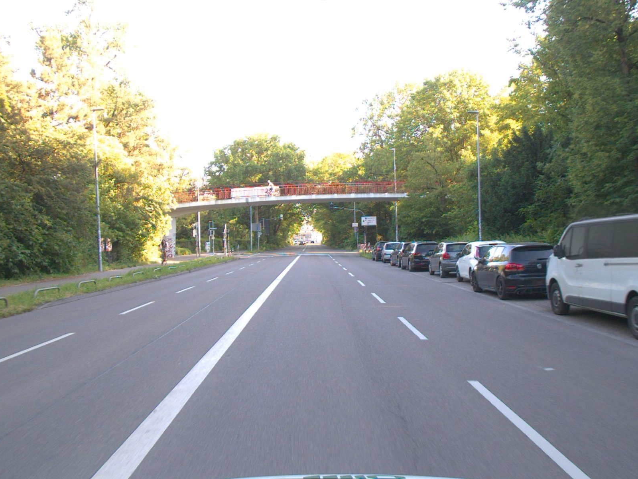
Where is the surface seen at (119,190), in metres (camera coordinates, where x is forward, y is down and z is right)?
(46.18, -3.36, -14.34)

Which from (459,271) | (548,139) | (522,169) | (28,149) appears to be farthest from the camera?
(548,139)

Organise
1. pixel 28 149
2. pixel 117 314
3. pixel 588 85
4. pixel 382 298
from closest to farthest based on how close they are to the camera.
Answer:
pixel 117 314 < pixel 382 298 < pixel 588 85 < pixel 28 149

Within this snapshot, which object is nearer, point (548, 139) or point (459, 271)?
point (459, 271)

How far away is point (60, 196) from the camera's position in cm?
2853

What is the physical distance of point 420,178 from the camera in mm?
54325

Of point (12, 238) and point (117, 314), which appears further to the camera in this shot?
point (12, 238)

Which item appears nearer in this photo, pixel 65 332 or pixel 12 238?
pixel 65 332

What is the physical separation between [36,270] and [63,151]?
216 inches

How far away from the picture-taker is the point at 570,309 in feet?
42.9

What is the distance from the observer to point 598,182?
20.3 meters

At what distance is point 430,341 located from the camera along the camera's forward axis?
9904 millimetres

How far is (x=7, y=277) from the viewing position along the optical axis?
89.3 feet

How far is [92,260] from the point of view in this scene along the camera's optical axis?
1481 inches

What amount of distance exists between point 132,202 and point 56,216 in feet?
42.8

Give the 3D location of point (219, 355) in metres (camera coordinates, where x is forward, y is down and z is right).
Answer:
(8.64, 1.49, -1.34)

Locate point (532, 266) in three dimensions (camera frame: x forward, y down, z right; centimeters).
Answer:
(1672, 67, 556)

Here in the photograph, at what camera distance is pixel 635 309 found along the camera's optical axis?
34.4 ft

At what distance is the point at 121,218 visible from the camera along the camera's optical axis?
43.9 m

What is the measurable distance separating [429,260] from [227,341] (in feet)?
69.5

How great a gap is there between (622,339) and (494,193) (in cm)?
2775

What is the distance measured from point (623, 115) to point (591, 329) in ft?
34.0

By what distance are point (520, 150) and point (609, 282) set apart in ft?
89.2
